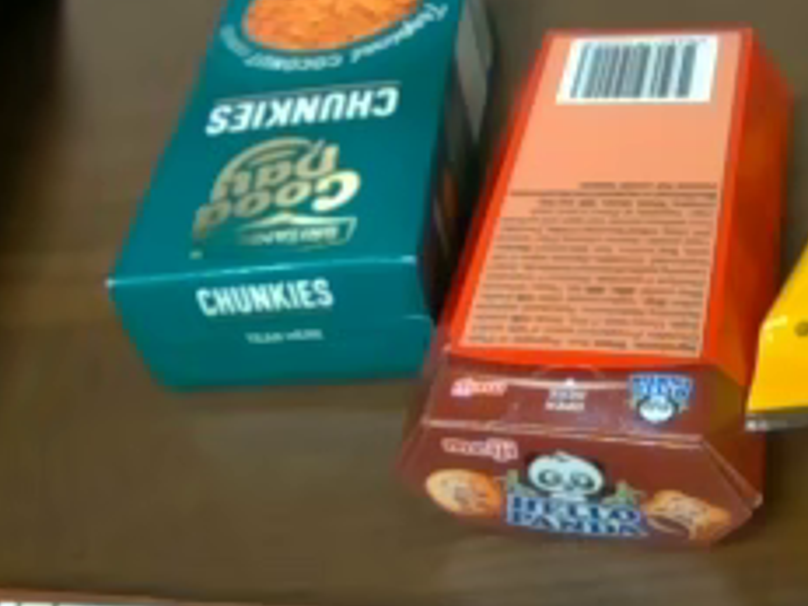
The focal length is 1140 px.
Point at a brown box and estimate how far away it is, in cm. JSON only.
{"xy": [578, 422], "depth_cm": 23.4}
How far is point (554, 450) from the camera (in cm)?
23.7
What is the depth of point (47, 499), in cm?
29.1
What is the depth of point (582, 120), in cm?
28.8
